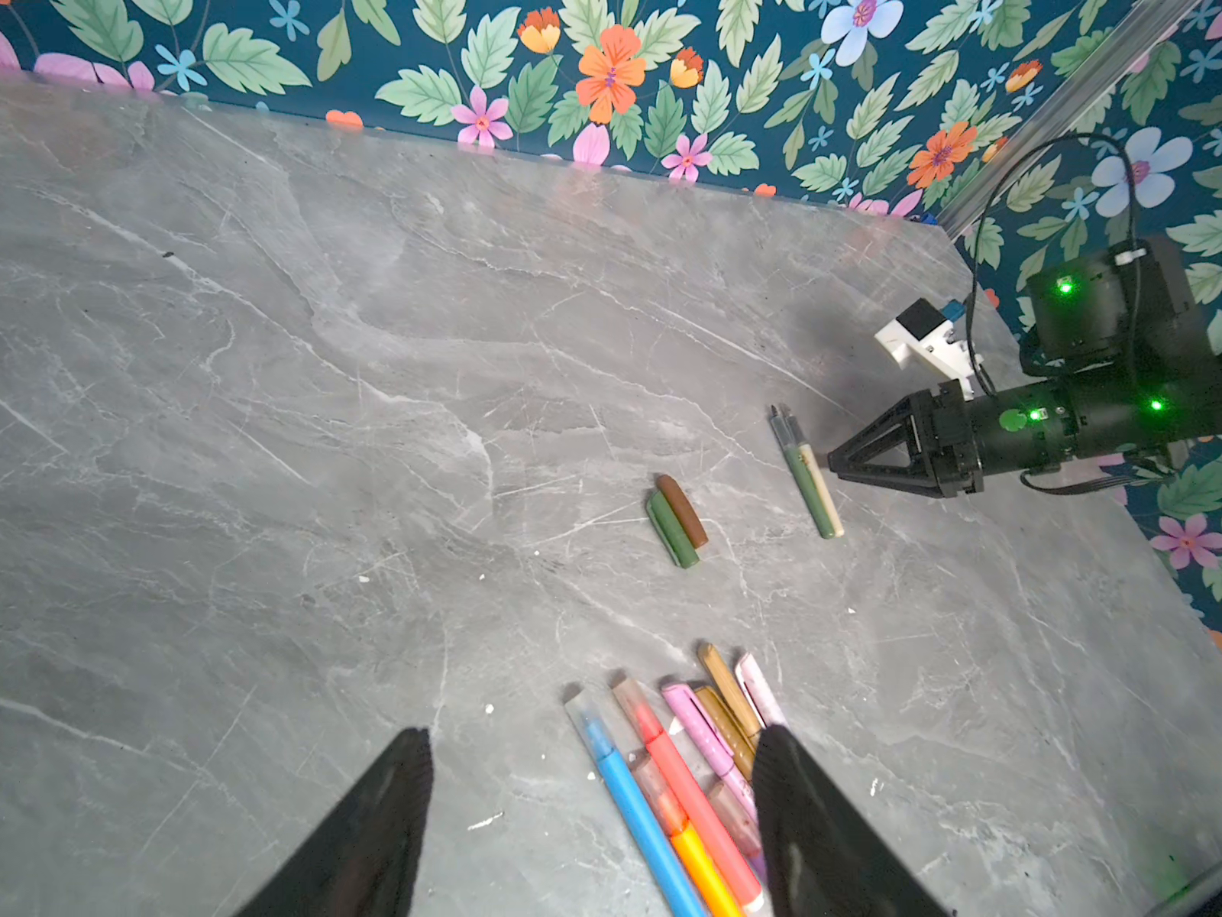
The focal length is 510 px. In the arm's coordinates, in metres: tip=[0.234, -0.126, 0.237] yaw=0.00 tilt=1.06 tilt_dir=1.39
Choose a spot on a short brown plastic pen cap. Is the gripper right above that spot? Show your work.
Short brown plastic pen cap: at (682, 507)
Where the gripper would land: (467, 796)
Gap right in the image ≈ 0.136 m
Gap up in the image ≈ 0.173 m
Image right, in the arm's axes = (cos(yaw), sin(yaw)) = (cos(0.00), sin(0.00)) = (1.000, 0.000)
Image up, in the arm's axes = (-sin(yaw), cos(yaw)) = (0.000, 1.000)
Move = gap right × image right + gap up × image up = 0.136 × (1.000, 0.000) + 0.173 × (0.000, 1.000) = (0.136, 0.173) m
Target = tip + move = (0.234, -0.126) + (0.136, 0.173) = (0.370, 0.047) m
Distance to move = √(0.136² + 0.173²) = 0.220 m
Lined up (within 0.02 m)? 0.220 ≥ 0.02, so no
